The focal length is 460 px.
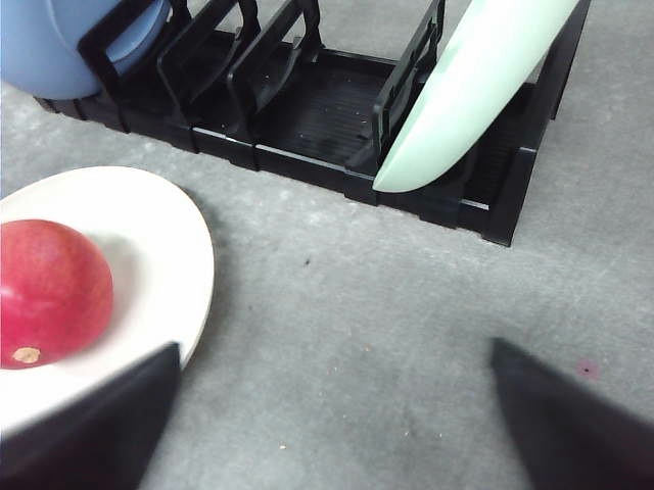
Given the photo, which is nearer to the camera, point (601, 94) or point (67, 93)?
point (601, 94)

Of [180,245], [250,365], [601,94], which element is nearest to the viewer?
[250,365]

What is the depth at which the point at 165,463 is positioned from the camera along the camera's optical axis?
234mm

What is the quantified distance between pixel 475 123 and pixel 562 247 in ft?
0.412

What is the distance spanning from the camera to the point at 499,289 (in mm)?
254

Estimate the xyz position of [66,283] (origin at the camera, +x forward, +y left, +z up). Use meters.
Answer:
(0.230, 0.133, -0.020)

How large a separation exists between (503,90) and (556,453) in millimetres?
121

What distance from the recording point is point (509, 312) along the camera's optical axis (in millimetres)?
246

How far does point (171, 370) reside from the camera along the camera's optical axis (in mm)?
110

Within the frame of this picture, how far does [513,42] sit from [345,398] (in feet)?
0.577

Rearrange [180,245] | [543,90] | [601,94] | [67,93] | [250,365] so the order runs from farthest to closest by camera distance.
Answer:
[67,93] → [601,94] → [180,245] → [250,365] → [543,90]

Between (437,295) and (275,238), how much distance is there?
108 millimetres

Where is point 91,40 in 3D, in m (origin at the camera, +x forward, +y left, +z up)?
(0.314, 0.165, 0.138)

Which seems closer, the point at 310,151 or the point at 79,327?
the point at 79,327

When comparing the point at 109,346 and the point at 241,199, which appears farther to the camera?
the point at 241,199

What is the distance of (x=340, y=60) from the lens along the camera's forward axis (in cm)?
35.1

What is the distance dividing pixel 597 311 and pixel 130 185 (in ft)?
0.954

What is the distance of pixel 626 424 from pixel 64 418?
101mm

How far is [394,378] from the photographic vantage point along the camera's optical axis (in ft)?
0.780

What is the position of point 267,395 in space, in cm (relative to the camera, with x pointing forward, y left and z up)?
(24.3, 3.6, -8.0)

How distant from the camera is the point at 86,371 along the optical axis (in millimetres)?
265

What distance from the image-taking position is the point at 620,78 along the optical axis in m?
0.320

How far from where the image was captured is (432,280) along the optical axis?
10.35 inches
